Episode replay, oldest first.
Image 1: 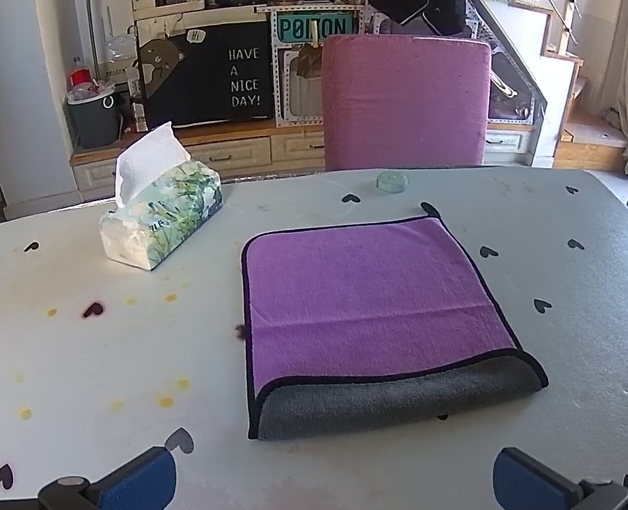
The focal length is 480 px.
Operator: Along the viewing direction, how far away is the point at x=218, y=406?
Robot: 43.5 centimetres.
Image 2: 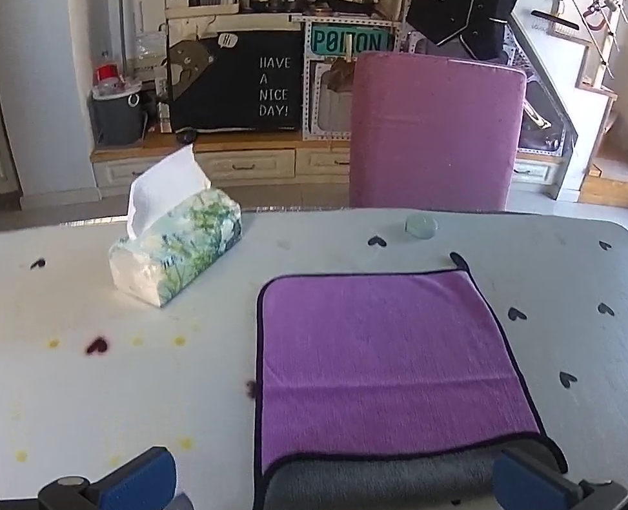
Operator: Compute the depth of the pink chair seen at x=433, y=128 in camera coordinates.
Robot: 193.8 centimetres.
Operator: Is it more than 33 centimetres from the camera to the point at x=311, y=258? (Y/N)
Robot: Y.
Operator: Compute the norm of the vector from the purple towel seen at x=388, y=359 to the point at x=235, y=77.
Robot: 186.1 centimetres.
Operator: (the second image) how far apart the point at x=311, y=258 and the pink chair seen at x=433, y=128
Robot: 148.0 centimetres.
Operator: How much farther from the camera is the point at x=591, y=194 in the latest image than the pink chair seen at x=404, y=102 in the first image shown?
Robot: 46.6 centimetres.
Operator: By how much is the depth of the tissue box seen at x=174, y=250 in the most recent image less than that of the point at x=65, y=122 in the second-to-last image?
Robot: 150.6 centimetres.
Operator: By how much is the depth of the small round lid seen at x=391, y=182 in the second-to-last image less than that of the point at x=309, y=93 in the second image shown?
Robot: 130.7 centimetres.
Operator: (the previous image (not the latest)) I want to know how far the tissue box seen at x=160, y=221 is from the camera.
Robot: 58.9 centimetres.
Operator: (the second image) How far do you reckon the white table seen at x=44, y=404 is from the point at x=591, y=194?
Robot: 280.4 centimetres.
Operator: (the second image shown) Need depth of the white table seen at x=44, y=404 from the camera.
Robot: 44.0 centimetres.
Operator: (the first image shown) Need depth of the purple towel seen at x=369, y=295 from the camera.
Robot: 55.3 centimetres.
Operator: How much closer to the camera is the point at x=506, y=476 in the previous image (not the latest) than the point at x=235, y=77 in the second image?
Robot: 194.5 centimetres.
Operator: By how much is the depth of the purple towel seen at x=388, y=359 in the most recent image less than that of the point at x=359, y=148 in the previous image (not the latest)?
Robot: 153.3 centimetres.
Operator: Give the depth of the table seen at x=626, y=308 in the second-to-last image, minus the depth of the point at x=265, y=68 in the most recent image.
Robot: -150.2 centimetres.
